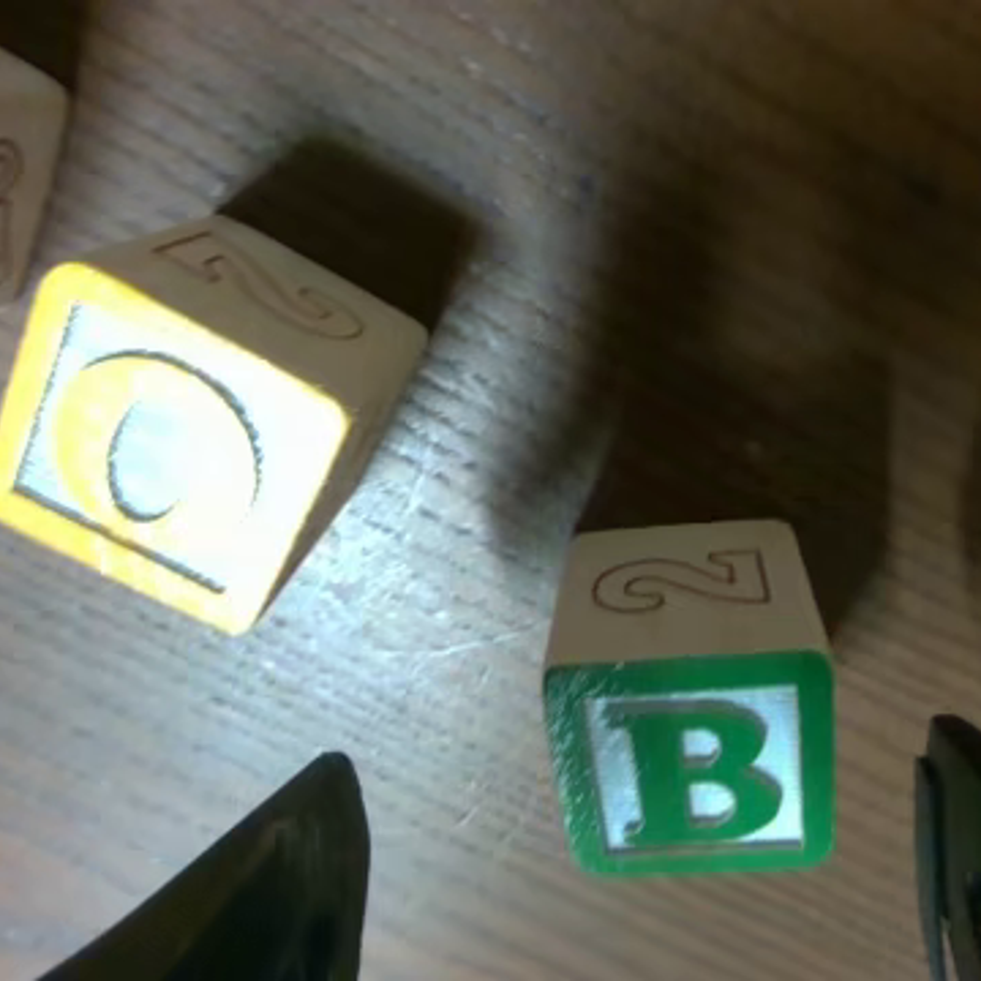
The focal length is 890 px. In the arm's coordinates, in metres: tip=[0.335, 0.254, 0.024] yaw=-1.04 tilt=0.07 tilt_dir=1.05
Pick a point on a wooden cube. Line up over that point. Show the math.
Wooden cube: at (216, 366)
Spot straight below the gripper: (614, 800)
Gap right in the image ≈ -0.036 m
Gap up in the image ≈ 0.048 m
Image right, in the arm's axes = (cos(yaw), sin(yaw)) = (cos(-1.04), sin(-1.04)) = (0.506, -0.862)
Image up, in the arm's axes = (-sin(yaw), cos(yaw)) = (0.862, 0.506)
Move = gap right × image right + gap up × image up = -0.036 × (0.506, -0.862) + 0.048 × (0.862, 0.506) = (0.023, 0.055) m
New position = tip + move = (0.335, 0.254) + (0.023, 0.055) = (0.358, 0.309) m
Length of the move = √(0.023² + 0.055²) = 0.060 m
Already lined up (within 0.02 m)? 0.060 ≥ 0.02, so no
